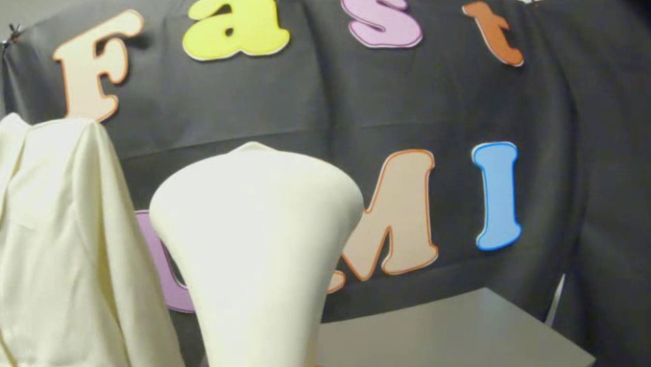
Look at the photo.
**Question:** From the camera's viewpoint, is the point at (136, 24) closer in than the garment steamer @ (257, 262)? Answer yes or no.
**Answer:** no

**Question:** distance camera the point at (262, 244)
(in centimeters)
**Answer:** 10.4

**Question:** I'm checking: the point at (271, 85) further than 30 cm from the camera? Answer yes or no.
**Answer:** yes

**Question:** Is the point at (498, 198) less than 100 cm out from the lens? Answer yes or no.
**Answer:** yes

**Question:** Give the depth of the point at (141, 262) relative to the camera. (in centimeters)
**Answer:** 25.9

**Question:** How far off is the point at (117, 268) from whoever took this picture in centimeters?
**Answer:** 23.0

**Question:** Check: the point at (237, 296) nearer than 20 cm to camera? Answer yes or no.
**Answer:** yes

